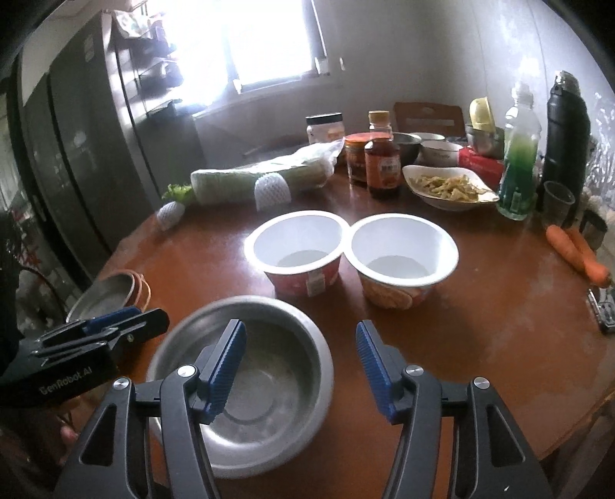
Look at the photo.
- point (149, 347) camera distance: 222 mm
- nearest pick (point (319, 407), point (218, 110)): point (319, 407)
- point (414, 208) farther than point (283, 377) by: 174 mm
